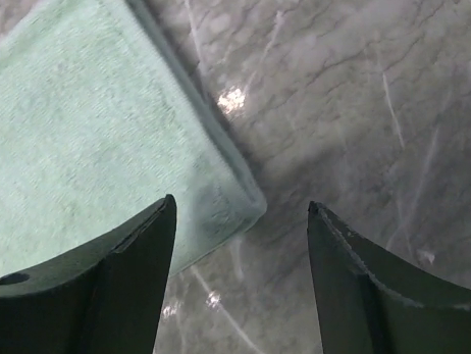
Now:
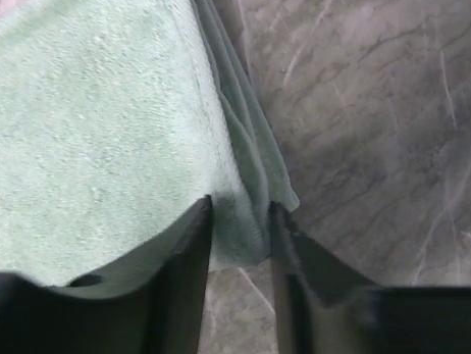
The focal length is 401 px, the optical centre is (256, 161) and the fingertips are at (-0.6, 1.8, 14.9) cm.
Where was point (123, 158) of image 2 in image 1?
[85, 172]
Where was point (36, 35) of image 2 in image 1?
[5, 72]
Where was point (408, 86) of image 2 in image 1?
[354, 108]
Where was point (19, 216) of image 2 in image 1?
[6, 239]
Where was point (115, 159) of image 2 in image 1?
[78, 174]
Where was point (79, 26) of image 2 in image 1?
[39, 59]
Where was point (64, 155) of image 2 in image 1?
[36, 177]
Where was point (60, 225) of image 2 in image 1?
[42, 243]
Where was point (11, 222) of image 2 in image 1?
[0, 245]
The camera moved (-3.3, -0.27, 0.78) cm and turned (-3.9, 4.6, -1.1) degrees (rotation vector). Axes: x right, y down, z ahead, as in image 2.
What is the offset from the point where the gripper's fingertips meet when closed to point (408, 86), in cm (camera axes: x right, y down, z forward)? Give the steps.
Same point in image 1: (354, 108)
Lens distortion: small
With the camera's turn undone = (354, 108) rotated by (3.9, -4.6, 1.1) degrees = (323, 83)
Disparity in x = 323 - 408 = -85 px
Pixels from centre = 323 - 256 = 67 px
Depth = (focal length * move right - pixels from centre * move ahead) / disparity = (401 * (-3.3) - 67 * 0.78) / (-85) = (-1323.3 - 52.26) / (-85) = -1375.56 / (-85) = 16.2 cm
Right of the camera = (x - centre x) * depth / focal length = (408 - 256) * 16.2 / 401 = 6.1 cm
Down from the camera = (y - centre y) * depth / focal length = (86 - 161) * 16.2 / 401 = -3.0 cm
From the fingertips = (right, down, depth) - fingertips = (6.1, -3.0, 16.2) - (-0.6, 1.8, 14.9) = (6.7, -4.8, 1.3) cm
Between the fingers? no
